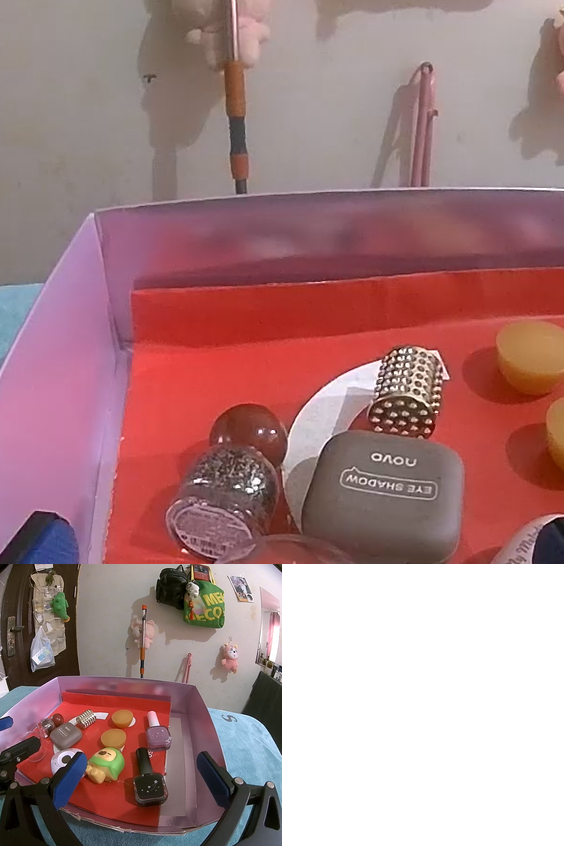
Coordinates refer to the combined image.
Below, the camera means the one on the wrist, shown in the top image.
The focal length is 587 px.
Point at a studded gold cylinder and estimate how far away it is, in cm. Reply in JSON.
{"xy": [408, 393], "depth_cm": 19.9}
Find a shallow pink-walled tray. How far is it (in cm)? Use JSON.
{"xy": [21, 417], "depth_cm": 14.4}
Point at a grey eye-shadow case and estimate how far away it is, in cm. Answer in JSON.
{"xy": [384, 502], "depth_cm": 16.7}
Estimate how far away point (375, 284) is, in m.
0.255
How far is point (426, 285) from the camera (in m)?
0.259
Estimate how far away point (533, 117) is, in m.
1.117
